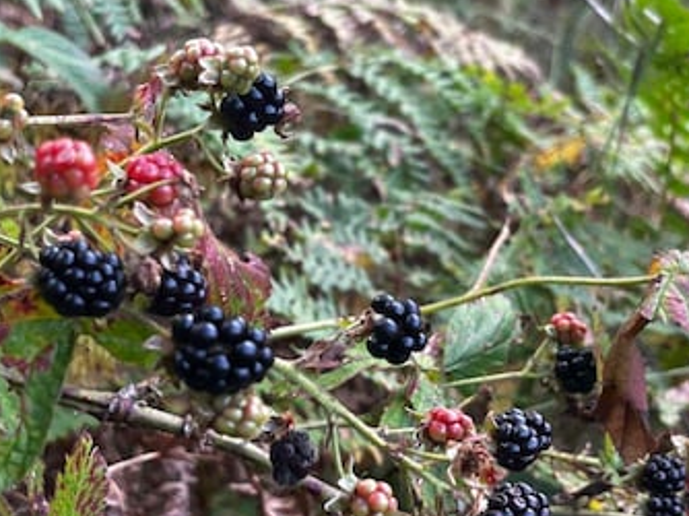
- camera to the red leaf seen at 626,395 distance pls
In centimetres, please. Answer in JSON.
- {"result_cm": 36.9}
